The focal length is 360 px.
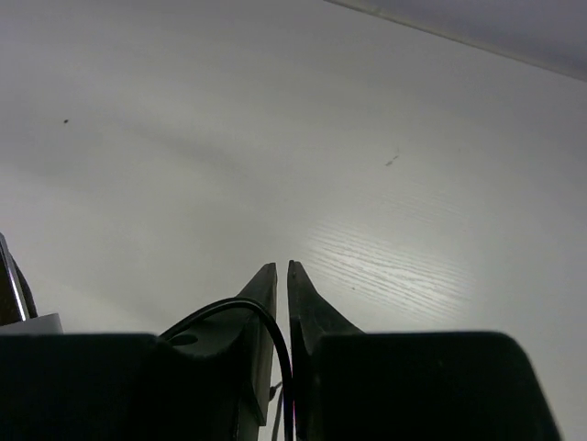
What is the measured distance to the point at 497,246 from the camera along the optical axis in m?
0.374

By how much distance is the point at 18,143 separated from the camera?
405 mm

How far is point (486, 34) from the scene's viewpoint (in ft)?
1.467

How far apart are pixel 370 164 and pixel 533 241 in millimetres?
188

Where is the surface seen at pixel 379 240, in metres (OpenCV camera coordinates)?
(0.087, 0.018, 0.376)

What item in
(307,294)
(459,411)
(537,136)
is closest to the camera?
(459,411)

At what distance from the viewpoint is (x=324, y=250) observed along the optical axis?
14.69 inches

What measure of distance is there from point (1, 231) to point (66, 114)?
14.7cm

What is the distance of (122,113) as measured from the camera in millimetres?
416

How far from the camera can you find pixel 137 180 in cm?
39.4

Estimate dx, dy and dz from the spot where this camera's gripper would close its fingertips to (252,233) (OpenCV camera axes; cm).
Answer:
(-3.9, -0.8, 22.9)

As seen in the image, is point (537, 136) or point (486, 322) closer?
point (486, 322)

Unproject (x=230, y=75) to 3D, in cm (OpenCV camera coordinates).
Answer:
(-7.7, -17.5, 43.1)

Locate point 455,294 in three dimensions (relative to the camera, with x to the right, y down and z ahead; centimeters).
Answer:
(16.0, 7.1, 36.1)

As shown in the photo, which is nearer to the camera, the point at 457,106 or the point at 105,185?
the point at 105,185

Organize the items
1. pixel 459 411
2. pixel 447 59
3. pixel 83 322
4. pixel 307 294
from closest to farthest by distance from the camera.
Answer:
pixel 459 411
pixel 307 294
pixel 83 322
pixel 447 59

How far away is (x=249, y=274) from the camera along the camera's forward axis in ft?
1.203

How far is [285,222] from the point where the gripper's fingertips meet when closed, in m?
0.233

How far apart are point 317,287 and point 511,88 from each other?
331 millimetres

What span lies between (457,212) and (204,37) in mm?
364

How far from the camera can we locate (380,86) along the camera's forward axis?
0.428m

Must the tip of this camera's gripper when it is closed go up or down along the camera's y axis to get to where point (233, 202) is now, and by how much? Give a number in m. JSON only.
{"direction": "up", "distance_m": 0.041}

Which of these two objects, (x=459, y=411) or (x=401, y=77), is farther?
(x=401, y=77)

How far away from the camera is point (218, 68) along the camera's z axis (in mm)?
434

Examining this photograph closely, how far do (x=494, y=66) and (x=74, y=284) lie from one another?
535 mm

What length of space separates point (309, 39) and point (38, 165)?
13.64 inches

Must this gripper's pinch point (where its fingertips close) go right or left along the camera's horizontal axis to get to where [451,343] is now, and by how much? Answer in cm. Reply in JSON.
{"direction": "right", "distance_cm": 2.0}
